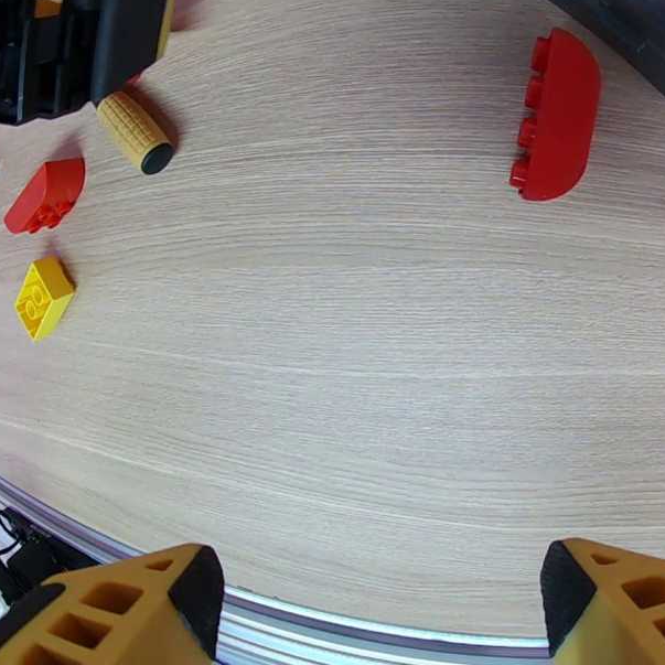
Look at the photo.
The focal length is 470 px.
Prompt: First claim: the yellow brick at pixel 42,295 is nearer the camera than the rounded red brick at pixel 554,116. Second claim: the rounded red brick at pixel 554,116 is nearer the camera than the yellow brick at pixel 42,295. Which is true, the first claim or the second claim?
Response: the second claim

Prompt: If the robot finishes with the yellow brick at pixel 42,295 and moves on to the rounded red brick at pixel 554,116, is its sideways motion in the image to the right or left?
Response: right

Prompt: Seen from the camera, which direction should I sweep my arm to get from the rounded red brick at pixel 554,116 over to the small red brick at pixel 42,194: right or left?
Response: left

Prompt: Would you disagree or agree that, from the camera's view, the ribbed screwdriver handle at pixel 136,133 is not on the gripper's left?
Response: disagree

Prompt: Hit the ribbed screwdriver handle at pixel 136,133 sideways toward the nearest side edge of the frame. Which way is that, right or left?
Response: left

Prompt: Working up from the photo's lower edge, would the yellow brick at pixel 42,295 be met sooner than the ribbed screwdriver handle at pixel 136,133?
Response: yes

